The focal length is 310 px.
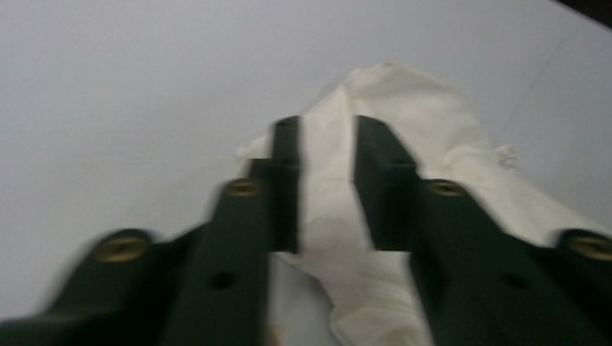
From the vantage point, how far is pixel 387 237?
8.9 centimetres

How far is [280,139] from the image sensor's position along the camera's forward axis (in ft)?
0.335

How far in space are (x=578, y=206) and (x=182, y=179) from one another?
23.2 centimetres

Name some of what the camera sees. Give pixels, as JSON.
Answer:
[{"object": "cloth", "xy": [440, 136]}]

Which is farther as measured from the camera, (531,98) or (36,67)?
(531,98)

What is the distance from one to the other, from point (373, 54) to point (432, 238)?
195mm

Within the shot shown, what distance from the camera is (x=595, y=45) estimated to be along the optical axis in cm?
29.4

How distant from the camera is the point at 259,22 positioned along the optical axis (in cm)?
23.1

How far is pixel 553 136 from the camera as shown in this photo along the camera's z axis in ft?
0.721

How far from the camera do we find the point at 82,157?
0.517 feet

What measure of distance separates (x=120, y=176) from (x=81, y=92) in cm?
6.2

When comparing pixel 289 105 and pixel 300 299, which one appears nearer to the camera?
pixel 300 299

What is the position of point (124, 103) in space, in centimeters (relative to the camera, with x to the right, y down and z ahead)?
(-10.3, -4.0, 17.8)

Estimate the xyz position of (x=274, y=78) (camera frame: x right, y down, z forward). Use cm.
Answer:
(-1.9, -6.1, 20.4)

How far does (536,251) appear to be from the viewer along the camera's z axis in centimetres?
6.5

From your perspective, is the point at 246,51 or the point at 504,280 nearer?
the point at 504,280

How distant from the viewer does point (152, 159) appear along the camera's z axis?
0.163 meters

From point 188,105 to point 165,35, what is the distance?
0.212 ft
